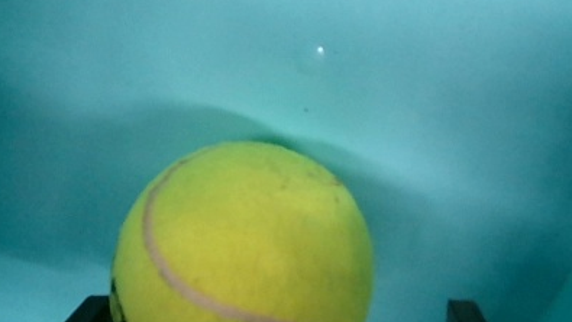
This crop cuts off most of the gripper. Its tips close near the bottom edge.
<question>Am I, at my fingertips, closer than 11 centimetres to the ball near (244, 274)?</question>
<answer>yes</answer>
